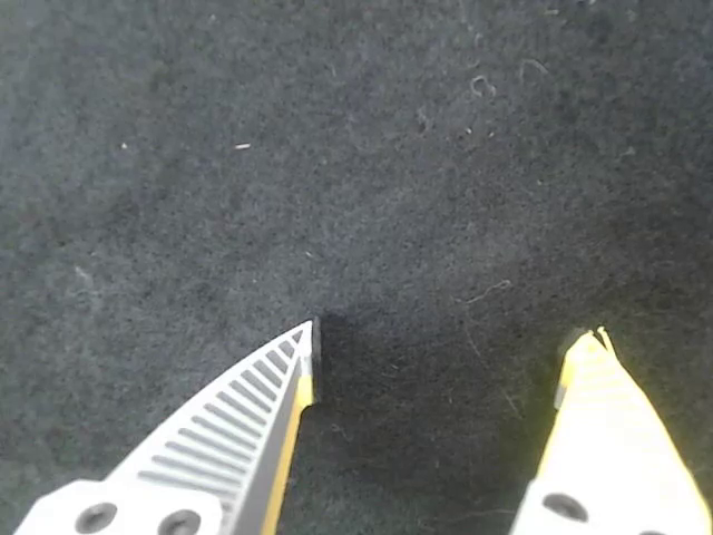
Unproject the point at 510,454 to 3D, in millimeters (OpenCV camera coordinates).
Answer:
(41, 47, 125)

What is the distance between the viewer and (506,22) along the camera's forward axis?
112mm

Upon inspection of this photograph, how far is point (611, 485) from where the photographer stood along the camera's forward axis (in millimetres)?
72

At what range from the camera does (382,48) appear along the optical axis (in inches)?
4.48

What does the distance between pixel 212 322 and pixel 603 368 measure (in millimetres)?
87

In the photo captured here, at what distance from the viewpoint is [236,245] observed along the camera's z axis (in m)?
0.121

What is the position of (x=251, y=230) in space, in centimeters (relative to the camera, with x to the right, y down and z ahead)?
(-2.2, -0.7, 12.0)

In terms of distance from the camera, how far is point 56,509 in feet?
0.225

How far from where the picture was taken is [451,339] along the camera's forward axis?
0.399 feet

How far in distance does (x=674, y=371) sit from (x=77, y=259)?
14.6 centimetres

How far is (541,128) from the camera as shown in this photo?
4.52 inches

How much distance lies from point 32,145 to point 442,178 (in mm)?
96

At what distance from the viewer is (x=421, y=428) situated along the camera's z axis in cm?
12.5

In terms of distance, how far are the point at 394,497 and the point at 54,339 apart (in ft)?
0.305

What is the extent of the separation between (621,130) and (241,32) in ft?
0.290

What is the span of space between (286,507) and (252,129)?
9.4 cm

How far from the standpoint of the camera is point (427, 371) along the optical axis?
123 mm

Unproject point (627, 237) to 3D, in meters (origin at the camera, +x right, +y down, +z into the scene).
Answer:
(0.066, -0.005, 0.118)
